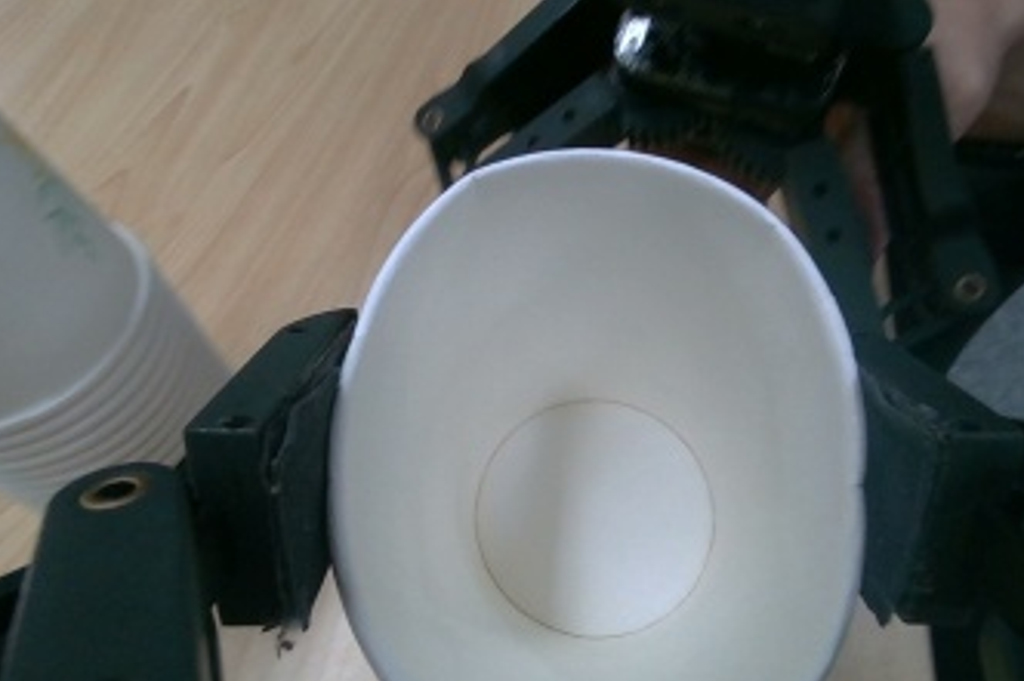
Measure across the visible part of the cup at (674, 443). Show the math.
Physical size: about 6.4 cm
Endpoints: (334, 443), (862, 443)
Size in the image = 862 - 334 = 528 px
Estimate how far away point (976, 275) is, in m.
0.132
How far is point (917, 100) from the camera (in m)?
0.137
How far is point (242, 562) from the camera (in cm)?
7.1
